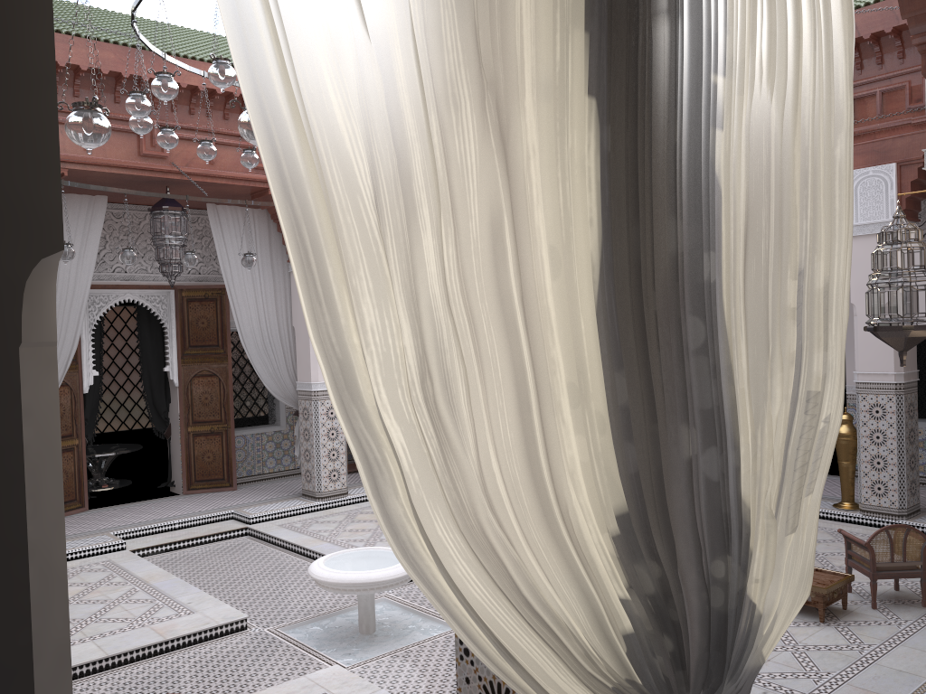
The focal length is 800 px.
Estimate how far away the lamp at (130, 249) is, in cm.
377.5
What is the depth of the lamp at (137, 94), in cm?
257.7
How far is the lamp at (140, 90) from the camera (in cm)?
278.0
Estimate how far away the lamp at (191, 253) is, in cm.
399.7
